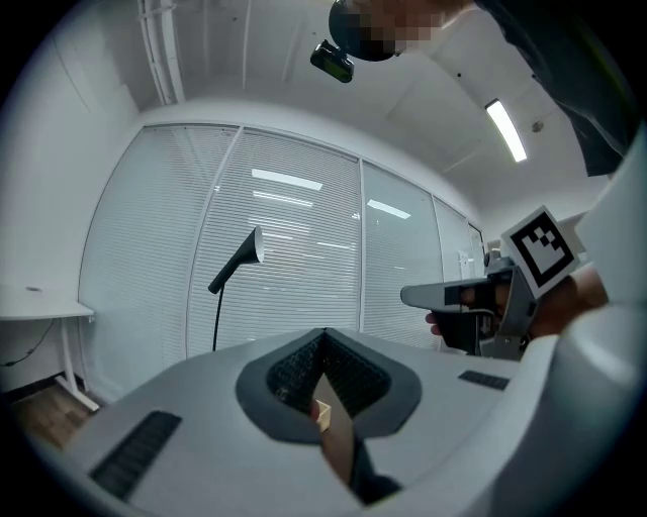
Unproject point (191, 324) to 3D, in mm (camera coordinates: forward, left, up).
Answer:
(646, 725, -373)

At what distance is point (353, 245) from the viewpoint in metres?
1.104

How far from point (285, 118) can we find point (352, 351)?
72.07 inches

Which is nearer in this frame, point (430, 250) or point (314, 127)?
point (314, 127)

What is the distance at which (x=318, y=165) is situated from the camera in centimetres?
118.1

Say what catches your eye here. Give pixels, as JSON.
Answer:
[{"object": "holder", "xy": [321, 413]}]

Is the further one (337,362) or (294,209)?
(294,209)

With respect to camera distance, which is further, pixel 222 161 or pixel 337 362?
pixel 222 161

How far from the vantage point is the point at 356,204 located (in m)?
1.211

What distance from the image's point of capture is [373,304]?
105.4 cm

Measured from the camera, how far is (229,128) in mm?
943

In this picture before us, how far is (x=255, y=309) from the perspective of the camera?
2.591 feet

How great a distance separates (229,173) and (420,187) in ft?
6.759

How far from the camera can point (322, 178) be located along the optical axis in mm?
1158

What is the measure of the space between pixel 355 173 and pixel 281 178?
695mm

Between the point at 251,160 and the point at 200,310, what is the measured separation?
1.081 metres

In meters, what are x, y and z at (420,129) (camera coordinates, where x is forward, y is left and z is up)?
(1.596, -1.399, 1.848)

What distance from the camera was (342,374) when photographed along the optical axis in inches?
3.16
